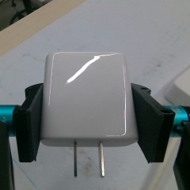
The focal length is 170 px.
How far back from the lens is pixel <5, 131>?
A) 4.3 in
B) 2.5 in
B
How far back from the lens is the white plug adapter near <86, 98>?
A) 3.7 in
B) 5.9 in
A
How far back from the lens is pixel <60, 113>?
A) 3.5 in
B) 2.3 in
A
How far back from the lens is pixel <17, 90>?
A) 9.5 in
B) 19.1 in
A
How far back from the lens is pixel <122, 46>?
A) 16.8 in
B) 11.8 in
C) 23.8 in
B
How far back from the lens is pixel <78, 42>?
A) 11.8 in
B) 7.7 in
A
